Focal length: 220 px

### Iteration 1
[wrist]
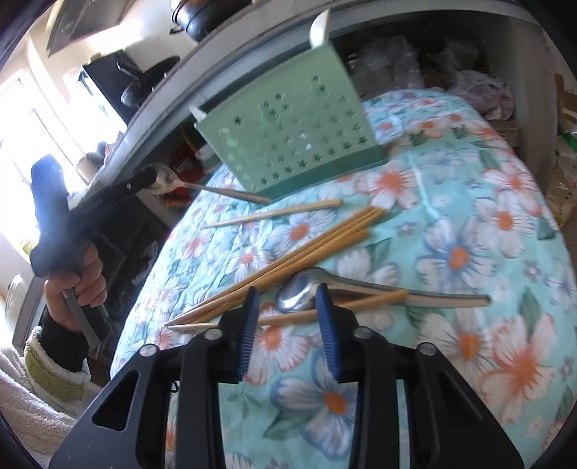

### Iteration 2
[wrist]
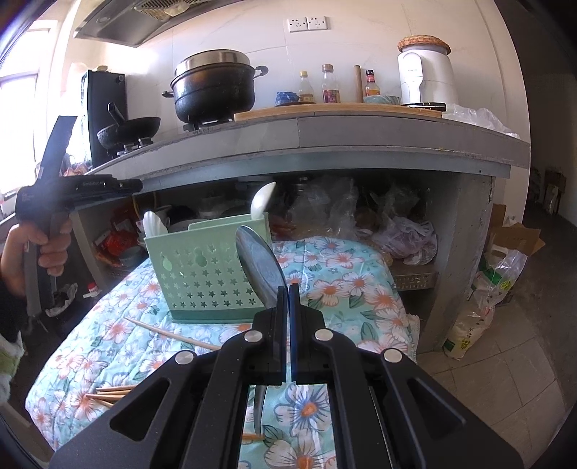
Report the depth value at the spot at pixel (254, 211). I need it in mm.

Somewhere near 267 millimetres.

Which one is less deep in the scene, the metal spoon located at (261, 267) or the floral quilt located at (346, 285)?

Going with the metal spoon.

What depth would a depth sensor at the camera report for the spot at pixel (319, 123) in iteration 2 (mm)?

I'd estimate 356 millimetres.

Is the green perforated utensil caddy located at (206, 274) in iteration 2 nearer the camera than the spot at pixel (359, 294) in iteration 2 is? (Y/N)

Y

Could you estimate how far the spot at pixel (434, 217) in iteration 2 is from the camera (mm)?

About 544 millimetres.

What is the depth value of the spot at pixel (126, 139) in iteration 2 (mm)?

That's 627 millimetres.

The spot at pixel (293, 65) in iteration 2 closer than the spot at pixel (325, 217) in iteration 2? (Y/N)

N

